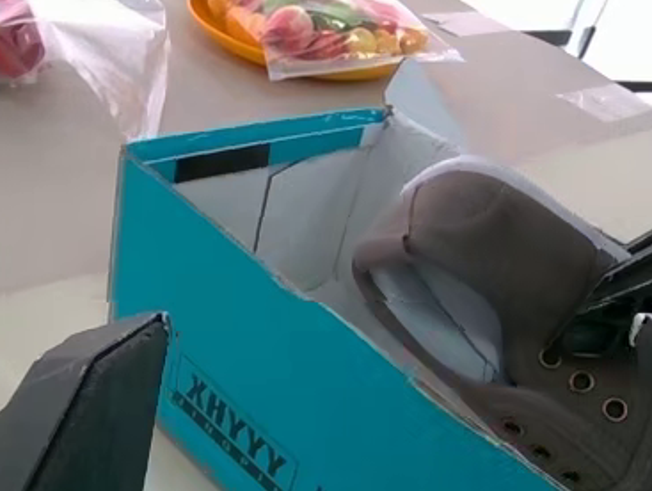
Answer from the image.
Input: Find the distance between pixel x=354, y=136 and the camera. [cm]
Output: 28.3 cm
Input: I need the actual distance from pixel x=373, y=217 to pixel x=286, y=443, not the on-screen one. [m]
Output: 0.127 m
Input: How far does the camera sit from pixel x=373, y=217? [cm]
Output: 30.0 cm
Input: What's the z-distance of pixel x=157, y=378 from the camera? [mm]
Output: 97 mm
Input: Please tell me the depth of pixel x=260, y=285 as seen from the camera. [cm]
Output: 18.4 cm
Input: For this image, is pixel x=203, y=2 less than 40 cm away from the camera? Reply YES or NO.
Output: NO
